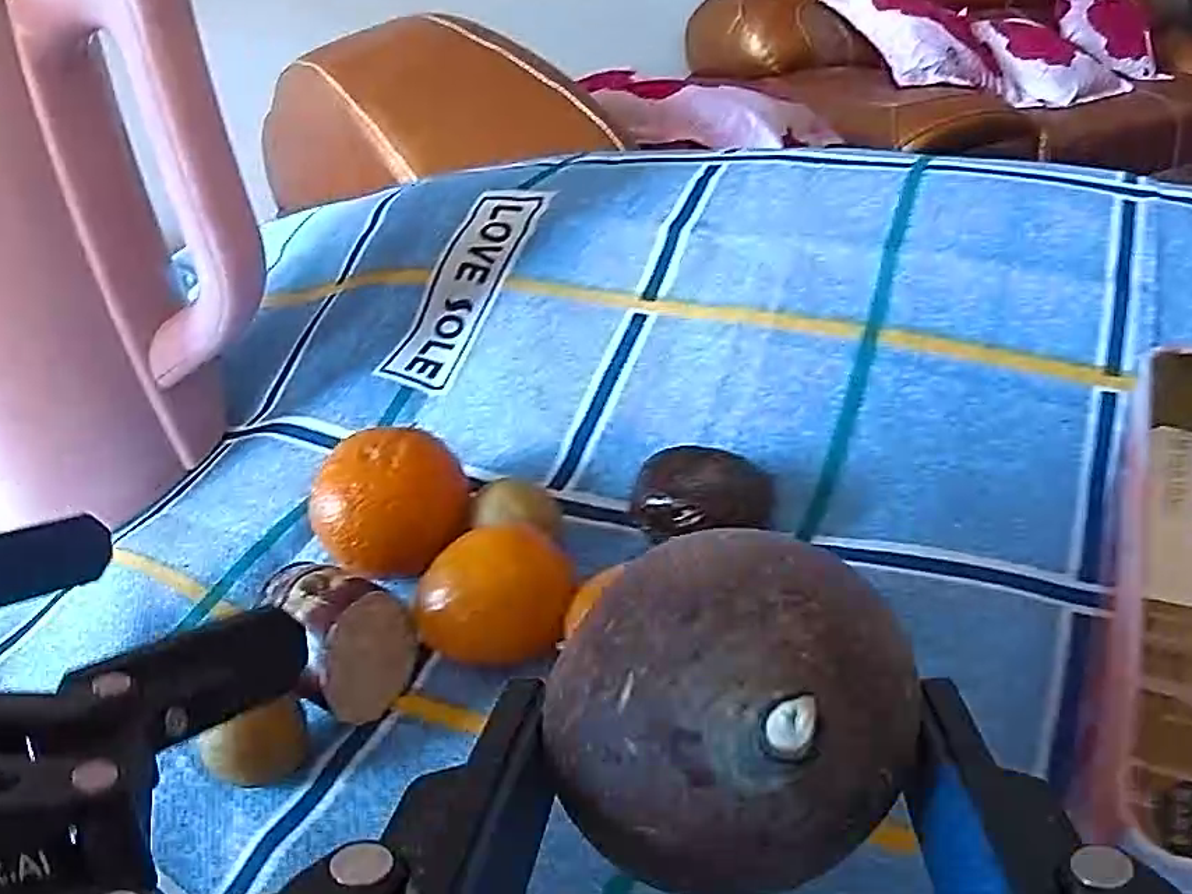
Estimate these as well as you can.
Prompt: Seen from the camera, which is farther off, the big dark round fruit at (716, 633) or the pink kettle?
Response: pink kettle

Prompt: In the real world, how wide is the big dark round fruit at (716, 633) in centimetres?
Response: 4.3

